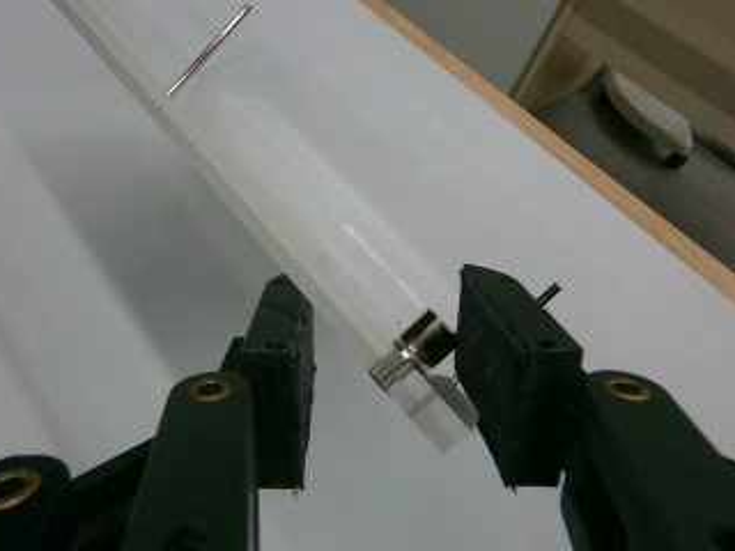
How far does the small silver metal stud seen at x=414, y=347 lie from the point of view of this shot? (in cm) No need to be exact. The small silver metal stud seen at x=414, y=347 lies at roughly 9 centimetres from the camera.
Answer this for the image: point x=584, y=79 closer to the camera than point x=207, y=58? no
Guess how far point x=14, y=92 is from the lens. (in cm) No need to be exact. As far as I can tell, point x=14, y=92 is 33 centimetres from the camera.
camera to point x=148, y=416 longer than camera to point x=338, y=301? yes
